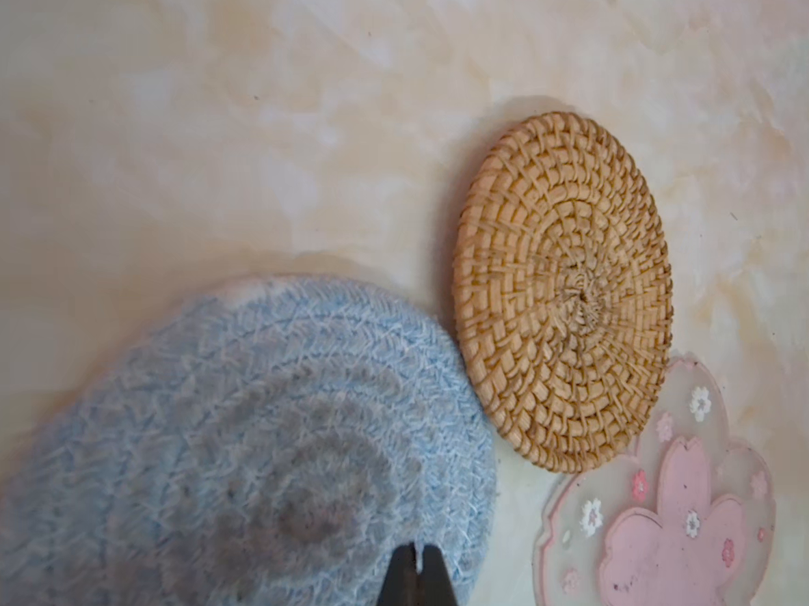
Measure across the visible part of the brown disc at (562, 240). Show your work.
True size ≈ 10.7 cm
Edge pixels: (562, 113), (562, 471)
Size in the image = 471 − 113 = 358 px
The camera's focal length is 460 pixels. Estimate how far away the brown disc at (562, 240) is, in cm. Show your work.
Depth = focal length × true size ÷ size in the image = 460 × 10.7 ÷ 358 = 13.7 cm
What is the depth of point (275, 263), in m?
0.106
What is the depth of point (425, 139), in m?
0.128
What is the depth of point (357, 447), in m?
0.114
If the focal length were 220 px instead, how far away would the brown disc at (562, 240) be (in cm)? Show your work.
Depth = focal length × true size ÷ size in the image = 220 × 10.7 ÷ 358 = 6.6 cm
